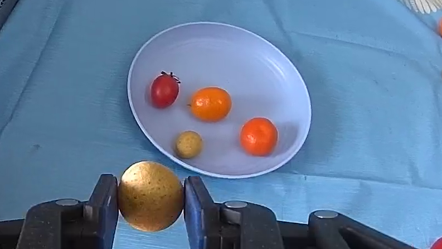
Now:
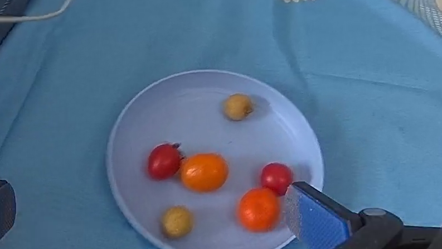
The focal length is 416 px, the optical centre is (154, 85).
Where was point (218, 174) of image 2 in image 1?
[223, 105]
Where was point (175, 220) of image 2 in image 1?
[187, 141]
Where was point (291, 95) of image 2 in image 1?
[279, 49]
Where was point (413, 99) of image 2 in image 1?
[384, 58]
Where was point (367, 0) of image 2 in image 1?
out of view
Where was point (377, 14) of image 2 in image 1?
out of view
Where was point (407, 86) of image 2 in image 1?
[378, 47]
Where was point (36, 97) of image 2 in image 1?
[56, 43]
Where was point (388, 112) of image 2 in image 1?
[362, 67]
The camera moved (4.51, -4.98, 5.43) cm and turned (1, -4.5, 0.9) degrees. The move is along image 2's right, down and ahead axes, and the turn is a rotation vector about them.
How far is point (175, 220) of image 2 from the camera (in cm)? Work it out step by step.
Match in image 1: (187, 141)
Lens distortion: too large to triangulate
Estimated depth: about 31.9 cm
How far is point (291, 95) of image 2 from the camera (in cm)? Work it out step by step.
Match in image 1: (279, 49)
Lens distortion: too large to triangulate
Estimated depth: about 42.6 cm
